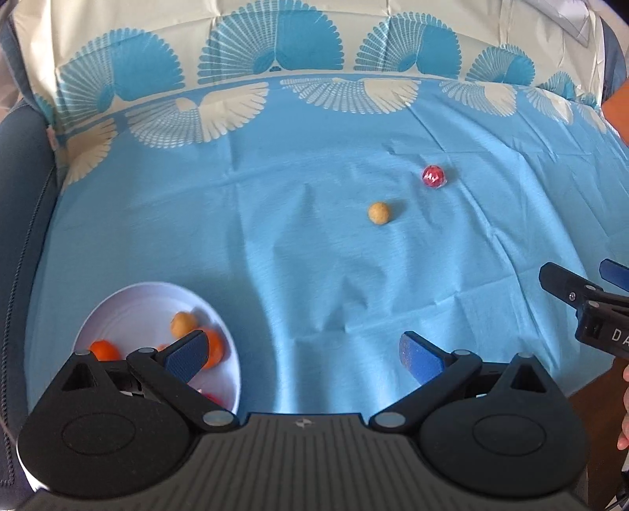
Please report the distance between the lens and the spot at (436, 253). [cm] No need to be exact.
Estimated at 31 centimetres.
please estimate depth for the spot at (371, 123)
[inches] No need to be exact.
16 inches from the camera.
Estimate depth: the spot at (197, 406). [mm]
Depth: 61 millimetres.
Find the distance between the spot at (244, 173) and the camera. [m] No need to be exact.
I'd say 0.37 metres.
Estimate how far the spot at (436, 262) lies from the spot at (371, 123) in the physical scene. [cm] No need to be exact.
They're about 25 centimetres apart.
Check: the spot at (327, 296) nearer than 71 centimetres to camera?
yes
